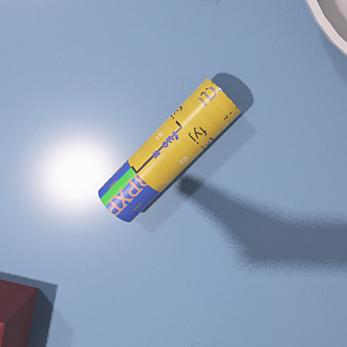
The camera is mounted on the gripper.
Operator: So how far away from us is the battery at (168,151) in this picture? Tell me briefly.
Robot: Roughly 160 mm from the viewpoint.
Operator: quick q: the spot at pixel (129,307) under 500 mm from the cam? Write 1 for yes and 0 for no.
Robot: 1
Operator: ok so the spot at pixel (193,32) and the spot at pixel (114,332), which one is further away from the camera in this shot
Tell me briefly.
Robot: The spot at pixel (114,332) is more distant.
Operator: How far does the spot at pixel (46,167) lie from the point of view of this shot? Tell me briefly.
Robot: Around 187 mm.
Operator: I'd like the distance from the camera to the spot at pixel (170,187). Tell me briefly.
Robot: It's roughly 184 mm from the lens.
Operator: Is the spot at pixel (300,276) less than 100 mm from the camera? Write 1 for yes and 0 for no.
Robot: 0
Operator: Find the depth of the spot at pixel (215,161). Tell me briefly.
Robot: 180 mm from the camera.
